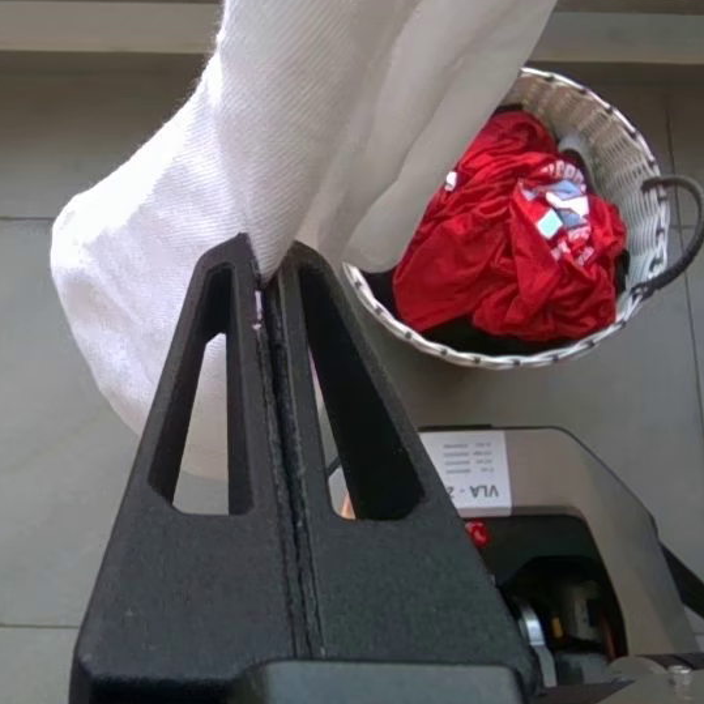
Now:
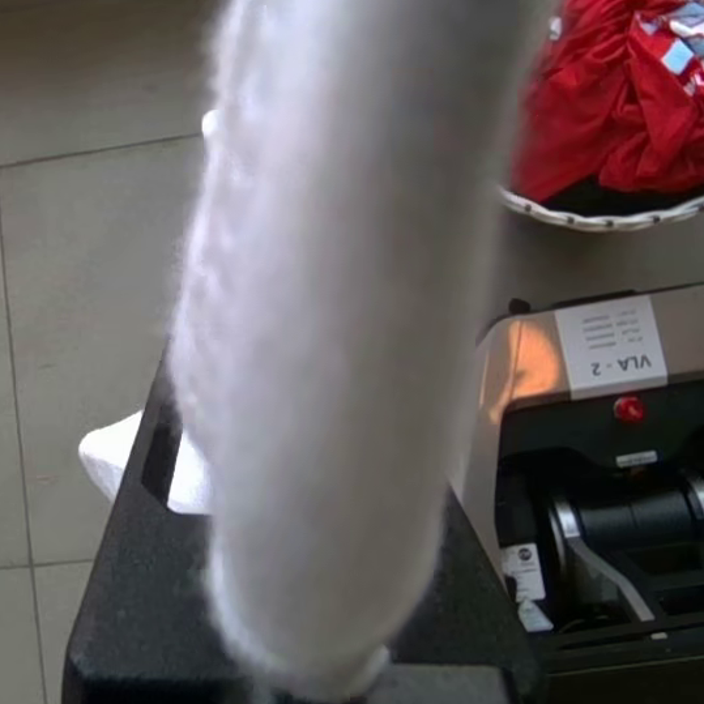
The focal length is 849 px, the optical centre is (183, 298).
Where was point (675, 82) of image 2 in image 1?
[545, 246]
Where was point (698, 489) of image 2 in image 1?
[527, 617]
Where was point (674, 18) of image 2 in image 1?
[550, 191]
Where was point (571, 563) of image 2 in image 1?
hidden
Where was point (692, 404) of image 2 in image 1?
[530, 536]
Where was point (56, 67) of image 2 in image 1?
out of view
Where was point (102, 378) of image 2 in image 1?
out of view
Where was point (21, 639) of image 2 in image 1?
out of view
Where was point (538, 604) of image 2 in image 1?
out of view
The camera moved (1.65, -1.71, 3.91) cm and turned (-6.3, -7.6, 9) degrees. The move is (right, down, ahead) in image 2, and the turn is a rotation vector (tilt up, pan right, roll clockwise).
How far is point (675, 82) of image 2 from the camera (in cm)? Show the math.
In image 1: (545, 246)
Lens distortion: small
Without the rotation = (545, 246) rotated by (6.3, 7.6, -9) degrees = (673, 74)
Disparity in y = 74 - 82 = -8 px, too small to triangulate
Estimated depth ≈ 81.6 cm
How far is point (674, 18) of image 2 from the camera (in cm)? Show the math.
In image 1: (550, 191)
Lens distortion: small
Without the rotation = (550, 191) rotated by (6.3, 7.6, -9) degrees = (672, 12)
Disparity in y = 12 - 18 = -6 px, too small to triangulate
Estimated depth ≈ 84.4 cm
